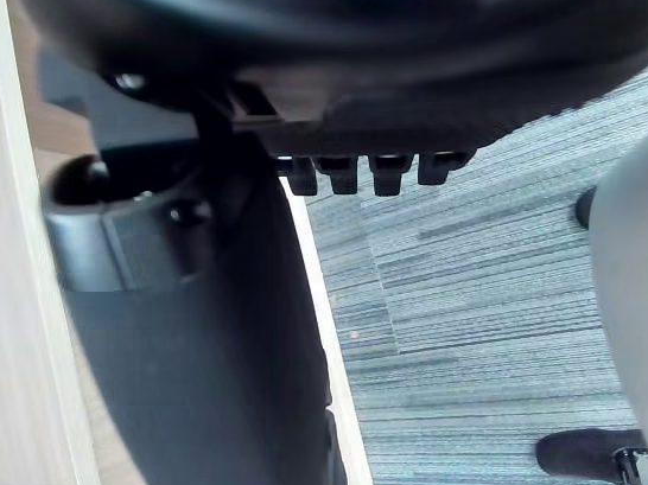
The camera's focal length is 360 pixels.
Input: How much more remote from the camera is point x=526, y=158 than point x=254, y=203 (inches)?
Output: Point x=526, y=158 is farther by 18.4 inches.
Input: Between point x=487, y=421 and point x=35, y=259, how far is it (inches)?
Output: It's about 24.8 inches.
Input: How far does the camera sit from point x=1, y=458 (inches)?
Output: I'd say 13.9 inches.
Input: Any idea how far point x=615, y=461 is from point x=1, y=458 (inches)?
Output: It comes to 29.0 inches.
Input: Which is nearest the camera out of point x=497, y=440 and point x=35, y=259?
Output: Looks like point x=35, y=259.
